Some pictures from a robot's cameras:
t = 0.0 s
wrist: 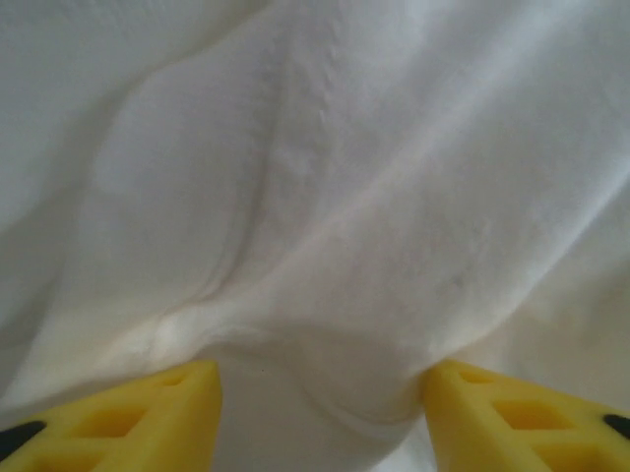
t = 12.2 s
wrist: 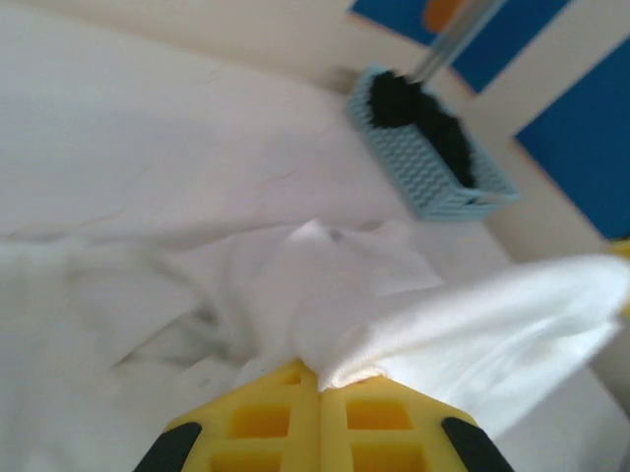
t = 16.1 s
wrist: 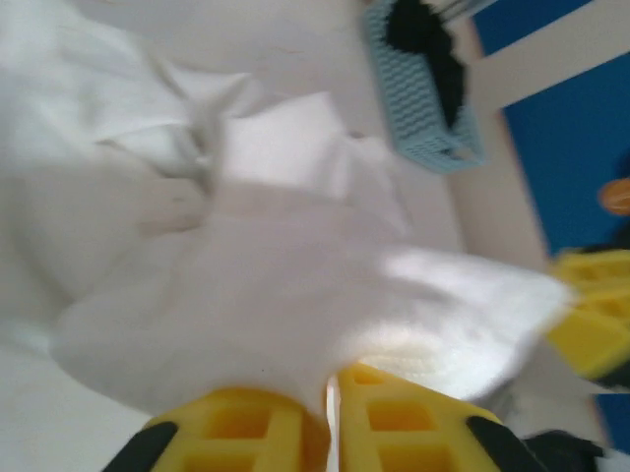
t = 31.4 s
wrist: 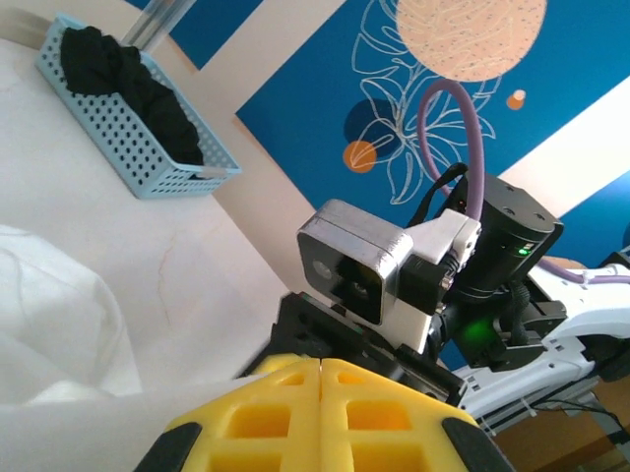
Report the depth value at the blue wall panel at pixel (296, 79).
72.4cm from the camera.
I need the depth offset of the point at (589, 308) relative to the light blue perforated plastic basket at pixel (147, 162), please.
Estimated -20.1cm.
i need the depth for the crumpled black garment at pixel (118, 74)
The camera is 50.8cm from the crumpled black garment at pixel (118, 74).
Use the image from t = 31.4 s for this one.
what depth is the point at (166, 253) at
51.9cm from the camera.
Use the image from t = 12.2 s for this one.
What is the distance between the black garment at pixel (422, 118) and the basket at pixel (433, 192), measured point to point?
About 11.1cm apart.
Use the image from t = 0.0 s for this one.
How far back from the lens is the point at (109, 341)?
9.0cm, roughly.
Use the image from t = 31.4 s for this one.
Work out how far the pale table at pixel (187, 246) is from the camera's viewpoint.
Roughly 56.8cm from the viewpoint.
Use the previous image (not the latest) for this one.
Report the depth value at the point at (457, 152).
Roughly 62.2cm.
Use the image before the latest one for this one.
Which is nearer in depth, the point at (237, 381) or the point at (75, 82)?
Going with the point at (237, 381).
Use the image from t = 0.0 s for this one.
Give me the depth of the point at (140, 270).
About 9.2cm.
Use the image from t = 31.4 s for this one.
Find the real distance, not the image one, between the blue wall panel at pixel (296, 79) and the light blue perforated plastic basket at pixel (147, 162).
It's about 33.7cm.
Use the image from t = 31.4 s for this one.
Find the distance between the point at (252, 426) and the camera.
Close to 7.3cm.
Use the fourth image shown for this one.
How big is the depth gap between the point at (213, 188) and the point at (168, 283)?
It's 21.7cm deeper.
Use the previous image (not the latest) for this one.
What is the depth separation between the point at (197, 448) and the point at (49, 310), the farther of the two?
The point at (49, 310) is farther by 12.6cm.
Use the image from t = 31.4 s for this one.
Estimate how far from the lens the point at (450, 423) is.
Approximately 6.3cm.
